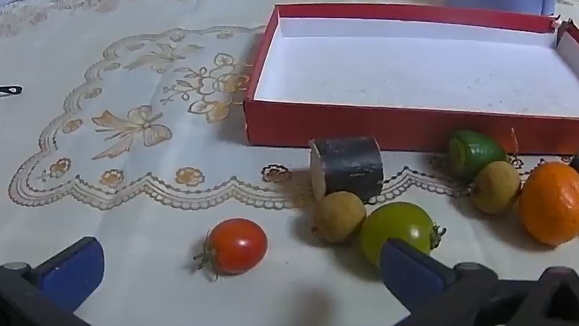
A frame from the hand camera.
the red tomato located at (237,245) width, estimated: 2.8 centimetres
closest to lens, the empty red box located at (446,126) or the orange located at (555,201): the orange
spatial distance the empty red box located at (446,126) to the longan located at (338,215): 9.9 centimetres
